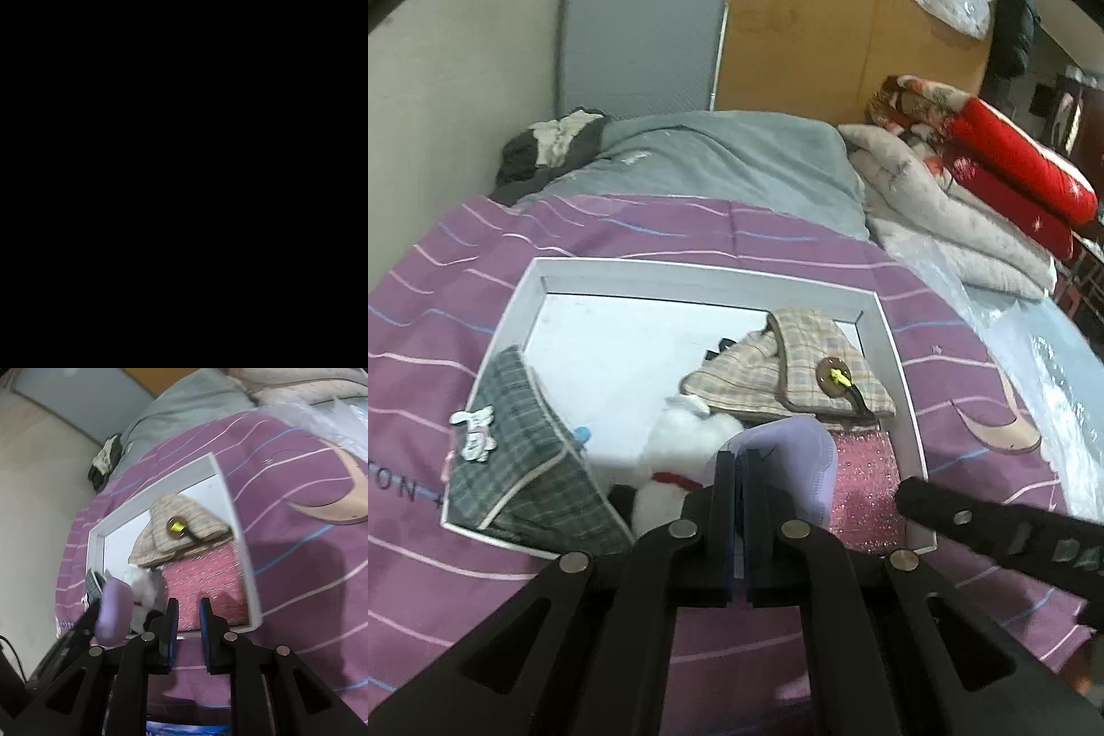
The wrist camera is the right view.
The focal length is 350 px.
depth separation point <732, 440> to the pink sparkly pouch @ <863, 492>: 2.2 inches
larger camera distance the white tray @ <899, 390> or point <994, 276>: point <994, 276>
point <543, 205> distance from lens: 11.3 inches
